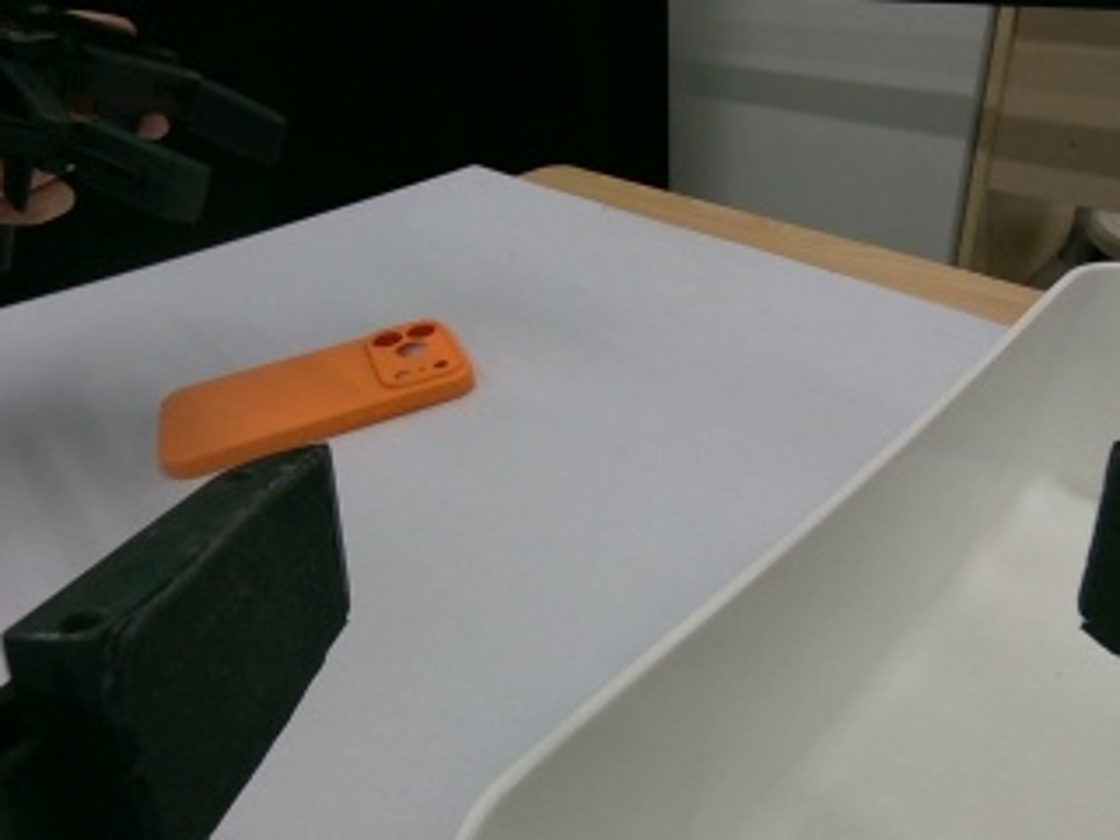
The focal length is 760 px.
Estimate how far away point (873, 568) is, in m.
0.20
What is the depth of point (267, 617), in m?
0.08
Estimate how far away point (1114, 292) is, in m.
0.25
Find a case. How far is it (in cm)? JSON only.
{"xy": [313, 400], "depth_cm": 37.6}
